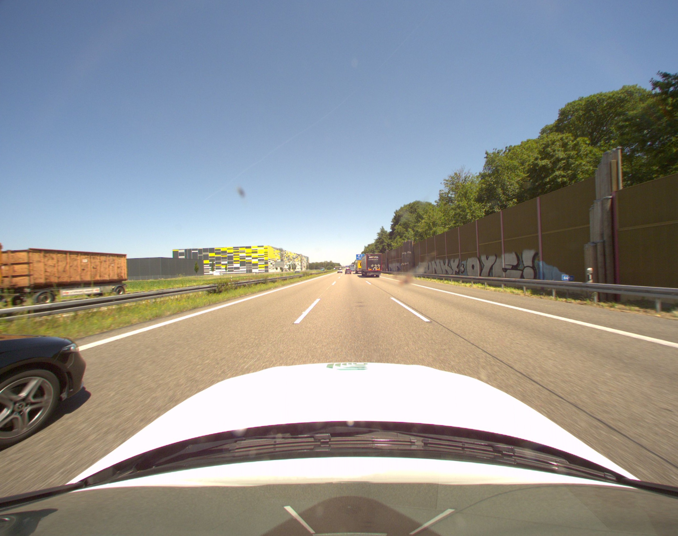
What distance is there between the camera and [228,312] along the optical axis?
9500mm

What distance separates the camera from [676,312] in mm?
7042

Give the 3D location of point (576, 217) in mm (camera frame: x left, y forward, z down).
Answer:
(-12985, 14161, -2717)

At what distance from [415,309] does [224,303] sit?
28.7 feet

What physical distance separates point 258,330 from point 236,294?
9.55m

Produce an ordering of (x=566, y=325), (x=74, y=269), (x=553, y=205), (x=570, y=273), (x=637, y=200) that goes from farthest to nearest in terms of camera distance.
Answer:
(x=74, y=269) > (x=553, y=205) > (x=570, y=273) > (x=637, y=200) > (x=566, y=325)

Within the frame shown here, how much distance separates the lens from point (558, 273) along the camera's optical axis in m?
15.6

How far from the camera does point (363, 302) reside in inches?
444

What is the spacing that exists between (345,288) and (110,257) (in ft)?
66.8

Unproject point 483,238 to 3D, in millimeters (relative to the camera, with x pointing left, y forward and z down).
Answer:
(-13136, 23908, -2645)

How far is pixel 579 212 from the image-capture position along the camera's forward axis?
45.7 feet

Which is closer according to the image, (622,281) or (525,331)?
(525,331)

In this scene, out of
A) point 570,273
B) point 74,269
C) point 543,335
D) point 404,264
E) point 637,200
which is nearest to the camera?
point 543,335

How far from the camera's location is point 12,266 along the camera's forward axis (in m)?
15.2

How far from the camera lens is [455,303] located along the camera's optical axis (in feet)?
34.2

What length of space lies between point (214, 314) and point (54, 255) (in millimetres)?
18030

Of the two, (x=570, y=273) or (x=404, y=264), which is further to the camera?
(x=404, y=264)

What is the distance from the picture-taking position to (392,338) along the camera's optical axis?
218 inches

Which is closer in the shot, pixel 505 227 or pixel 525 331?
pixel 525 331

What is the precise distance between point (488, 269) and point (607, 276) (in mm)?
12497

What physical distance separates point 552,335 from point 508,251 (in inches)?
682

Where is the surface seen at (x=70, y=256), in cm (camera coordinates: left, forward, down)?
(2004, 1859, -70)

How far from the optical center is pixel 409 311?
28.6 ft
